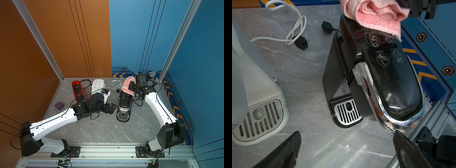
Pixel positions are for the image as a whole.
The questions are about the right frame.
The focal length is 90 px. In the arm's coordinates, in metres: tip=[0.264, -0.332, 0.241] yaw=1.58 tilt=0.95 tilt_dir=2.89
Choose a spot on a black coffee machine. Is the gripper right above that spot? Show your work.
Black coffee machine: pixel (391, 81)
Going straight down, the gripper lands at: (322, 131)
Offset right in the picture ≈ 0.056 m
Offset up in the picture ≈ 0.059 m
Picture right, in the arm's axes = (cos(yaw), sin(yaw)) = (cos(1.58), sin(1.58)) = (-0.009, 1.000)
Picture up, in the arm's axes = (-sin(yaw), cos(yaw)) = (-1.000, -0.009)
Move = offset right × picture right + offset up × picture up = 0.056 × (-0.009, 1.000) + 0.059 × (-1.000, -0.009) = (-0.060, 0.055) m
Goal = tip + move = (0.264, -0.332) + (-0.060, 0.055) = (0.204, -0.277) m
Distance to move = √((-0.060)² + 0.055²) = 0.081 m
Lined up (within 0.02 m)? 0.081 ≥ 0.02, so no
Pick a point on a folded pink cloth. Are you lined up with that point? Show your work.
Folded pink cloth: pixel (374, 15)
Going straight down, the gripper lands at: (322, 131)
Offset right in the picture ≈ 0.033 m
Offset up in the picture ≈ 0.153 m
Picture right, in the arm's axes = (cos(yaw), sin(yaw)) = (cos(1.58), sin(1.58)) = (-0.009, 1.000)
Picture up, in the arm's axes = (-sin(yaw), cos(yaw)) = (-1.000, -0.009)
Move = offset right × picture right + offset up × picture up = 0.033 × (-0.009, 1.000) + 0.153 × (-1.000, -0.009) = (-0.153, 0.032) m
Goal = tip + move = (0.264, -0.332) + (-0.153, 0.032) = (0.111, -0.300) m
Distance to move = √((-0.153)² + 0.032²) = 0.156 m
Lined up (within 0.02 m)? 0.156 ≥ 0.02, so no
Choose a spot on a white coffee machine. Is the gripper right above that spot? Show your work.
White coffee machine: pixel (249, 87)
Going straight down, the gripper lands at: (322, 131)
Offset right in the picture ≈ -0.161 m
Offset up in the picture ≈ 0.078 m
Picture right, in the arm's axes = (cos(yaw), sin(yaw)) = (cos(1.58), sin(1.58)) = (-0.009, 1.000)
Picture up, in the arm's axes = (-sin(yaw), cos(yaw)) = (-1.000, -0.009)
Move = offset right × picture right + offset up × picture up = -0.161 × (-0.009, 1.000) + 0.078 × (-1.000, -0.009) = (-0.077, -0.162) m
Goal = tip + move = (0.264, -0.332) + (-0.077, -0.162) = (0.187, -0.494) m
Distance to move = √((-0.077)² + (-0.162)²) = 0.179 m
Lined up (within 0.02 m)? 0.179 ≥ 0.02, so no
